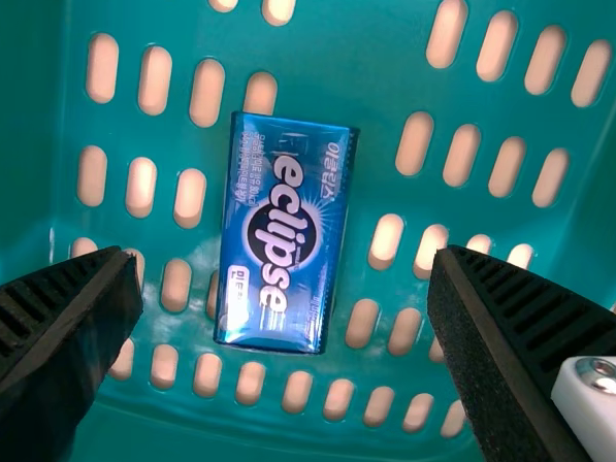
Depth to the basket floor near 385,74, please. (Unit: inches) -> About 5.4 inches
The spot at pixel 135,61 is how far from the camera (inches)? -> About 5.3 inches
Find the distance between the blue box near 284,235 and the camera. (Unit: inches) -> About 5.2 inches
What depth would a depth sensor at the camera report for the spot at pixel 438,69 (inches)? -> About 5.3 inches
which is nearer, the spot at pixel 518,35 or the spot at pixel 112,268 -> The spot at pixel 112,268
